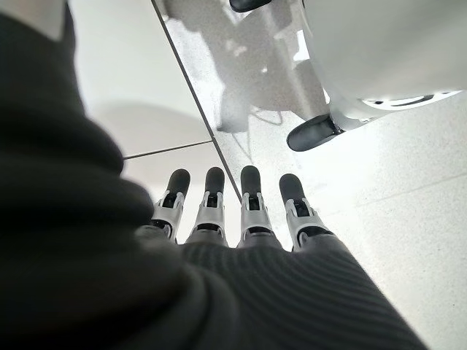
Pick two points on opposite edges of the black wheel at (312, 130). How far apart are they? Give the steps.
Physical size ≈ 6.2 cm
Edge pixels: (307, 121), (319, 144)
Size in the image = √((319 - 307)² + (144 - 121)²) = 26 px
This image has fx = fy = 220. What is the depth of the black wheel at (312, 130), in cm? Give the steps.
Depth = focal length × physical size / size in the image = 220 × 6.2 / 26 = 52.5 cm
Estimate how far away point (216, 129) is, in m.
0.598
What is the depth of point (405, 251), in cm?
53.3
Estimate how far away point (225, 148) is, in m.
0.600
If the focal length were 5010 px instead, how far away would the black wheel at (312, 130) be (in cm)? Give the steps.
Depth = focal length × physical size / size in the image = 5010 × 6.2 / 26 = 1194.7 cm
